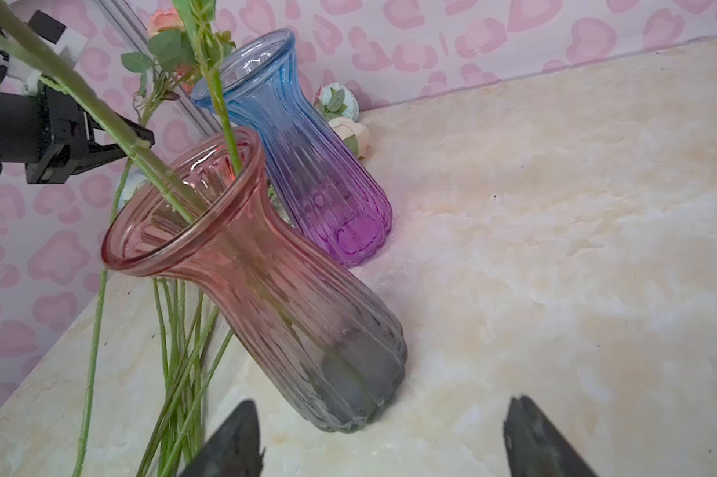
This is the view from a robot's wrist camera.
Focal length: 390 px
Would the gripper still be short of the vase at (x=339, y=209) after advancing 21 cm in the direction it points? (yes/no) Yes
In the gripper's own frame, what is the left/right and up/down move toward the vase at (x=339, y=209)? It's 1.7 in left and 4.0 in down in the gripper's frame.
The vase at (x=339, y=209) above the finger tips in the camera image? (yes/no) Yes.
